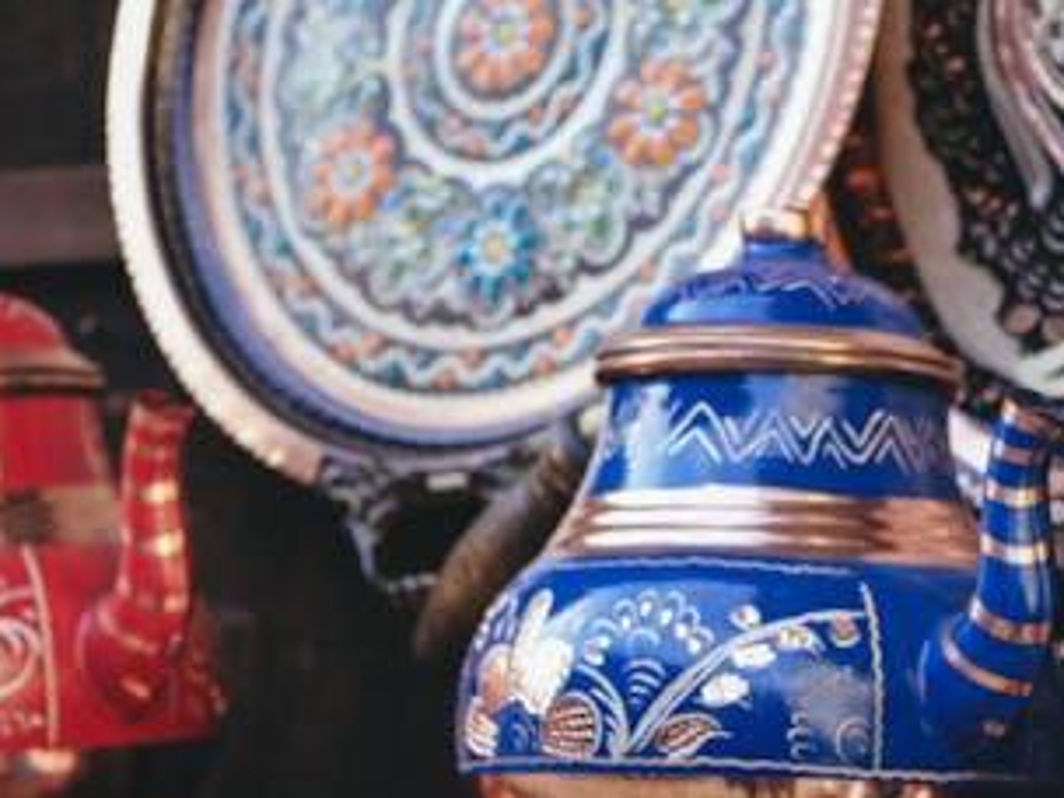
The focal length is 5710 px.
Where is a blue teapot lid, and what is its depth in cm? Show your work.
Position in the image: (778, 316)
Endpoints: (607, 344), (918, 320)
Apparent span = √((918 − 607)² + (344 − 320)²) = 312 px
Real span ≈ 8.2 cm
Depth = focal length × real span ÷ apparent span = 5710 × 8.2 ÷ 312 = 150.1 cm
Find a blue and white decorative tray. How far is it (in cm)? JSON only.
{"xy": [488, 8], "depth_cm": 175.6}
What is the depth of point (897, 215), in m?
1.668
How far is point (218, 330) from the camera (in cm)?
178.4
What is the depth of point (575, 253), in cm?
172.4
